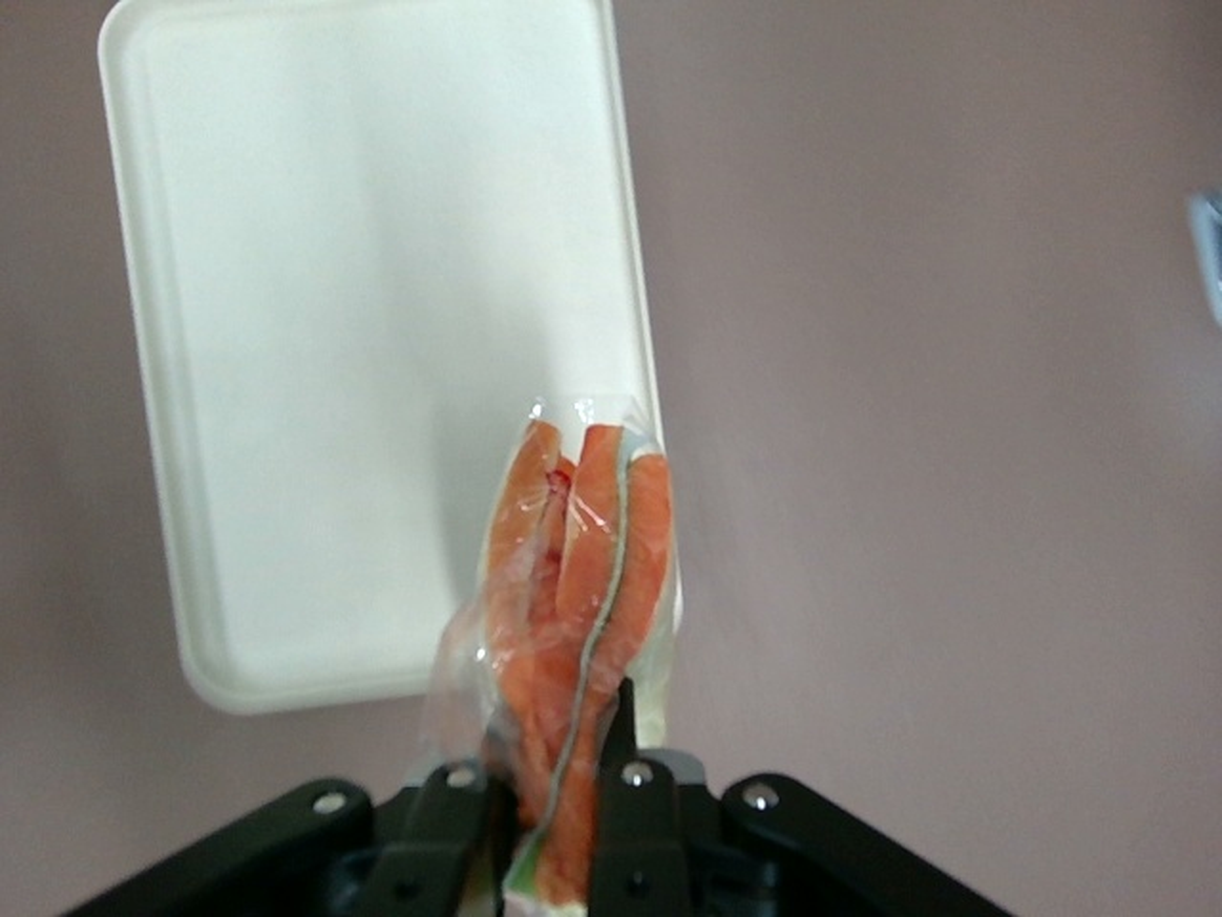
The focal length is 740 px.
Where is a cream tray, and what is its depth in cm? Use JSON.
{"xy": [363, 287], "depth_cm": 38.5}
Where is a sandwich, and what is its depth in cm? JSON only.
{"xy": [573, 574], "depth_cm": 15.3}
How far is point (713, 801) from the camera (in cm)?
10.7
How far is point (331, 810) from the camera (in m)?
0.101
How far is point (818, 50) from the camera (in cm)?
39.0
